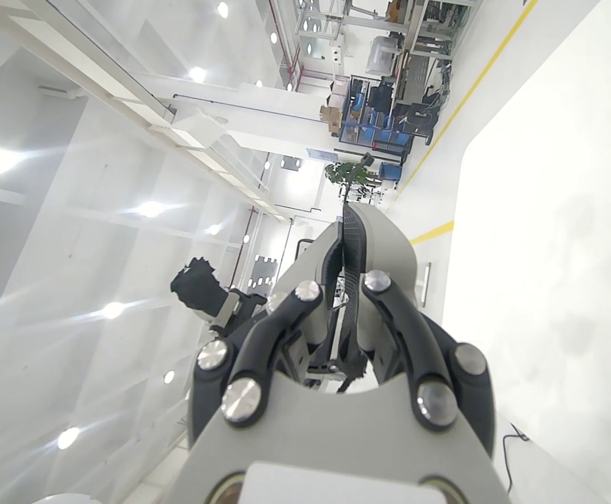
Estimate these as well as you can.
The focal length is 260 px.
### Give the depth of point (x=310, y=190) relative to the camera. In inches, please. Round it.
Maybe 285in.

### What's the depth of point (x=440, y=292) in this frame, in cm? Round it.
Approximately 228cm.

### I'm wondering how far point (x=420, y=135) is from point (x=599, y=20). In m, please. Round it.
Looks like 3.70m.

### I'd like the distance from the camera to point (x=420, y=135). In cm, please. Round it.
Maybe 341cm.

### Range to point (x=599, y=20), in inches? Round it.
Roughly 10in.

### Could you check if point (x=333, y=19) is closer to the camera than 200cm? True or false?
false

